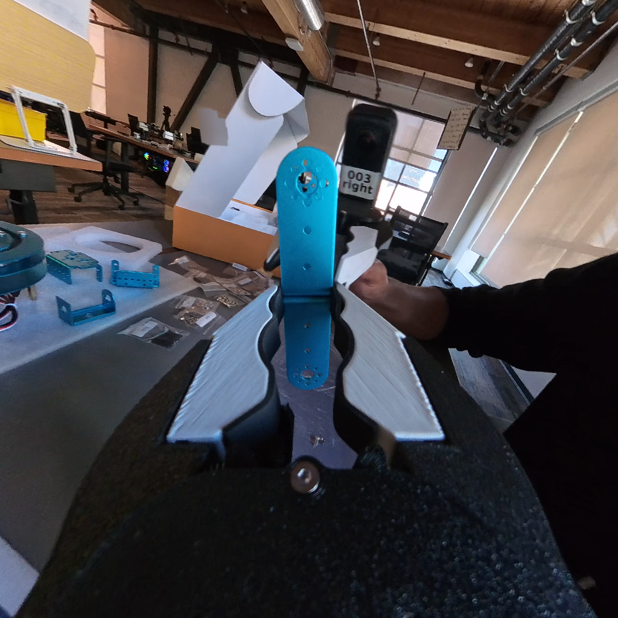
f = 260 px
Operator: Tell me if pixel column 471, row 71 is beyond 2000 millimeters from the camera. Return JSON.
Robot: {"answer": true}
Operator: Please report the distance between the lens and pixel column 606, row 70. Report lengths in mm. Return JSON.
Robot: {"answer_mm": 2935}
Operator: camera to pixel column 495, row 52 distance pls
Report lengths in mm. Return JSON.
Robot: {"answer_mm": 3446}
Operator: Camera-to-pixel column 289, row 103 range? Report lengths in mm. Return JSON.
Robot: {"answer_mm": 430}
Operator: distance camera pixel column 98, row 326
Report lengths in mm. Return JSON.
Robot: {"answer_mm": 282}
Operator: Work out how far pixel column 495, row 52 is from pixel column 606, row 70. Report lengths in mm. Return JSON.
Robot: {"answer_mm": 1243}
